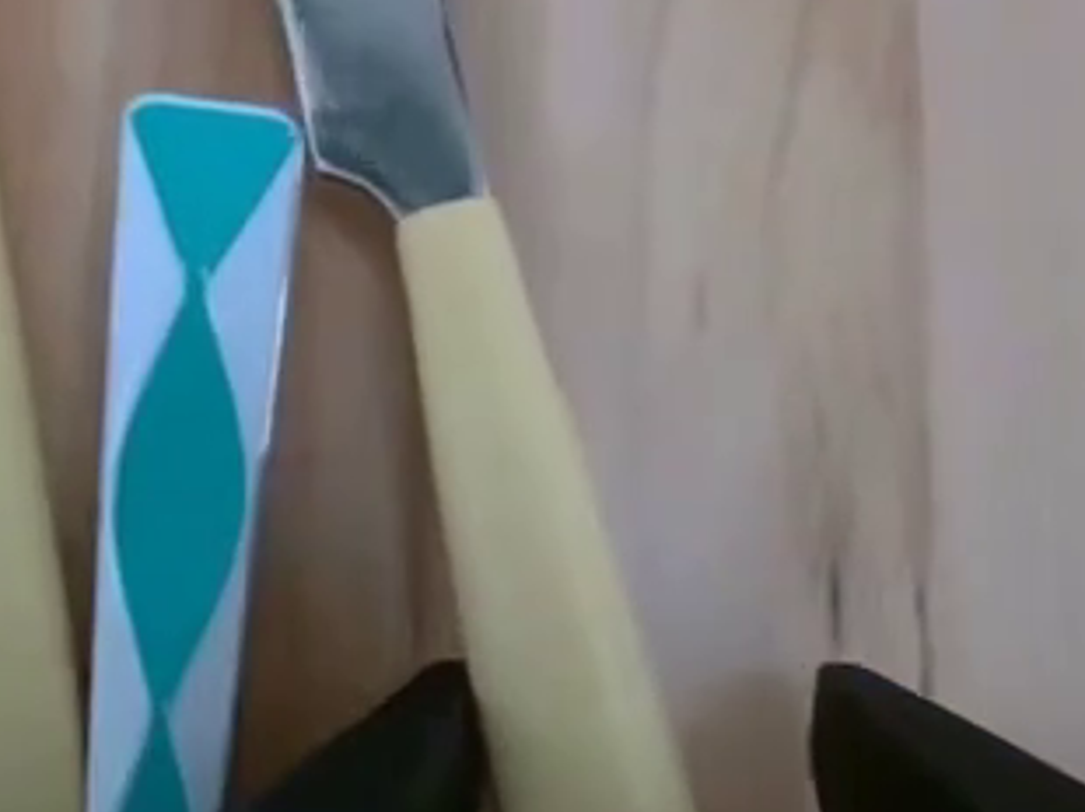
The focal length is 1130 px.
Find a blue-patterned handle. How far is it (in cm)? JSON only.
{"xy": [180, 484], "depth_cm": 9.4}
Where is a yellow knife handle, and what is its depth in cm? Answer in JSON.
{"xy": [544, 656], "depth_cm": 9.3}
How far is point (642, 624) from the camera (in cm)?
10.4
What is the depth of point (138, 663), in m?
0.09
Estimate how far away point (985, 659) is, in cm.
11.4
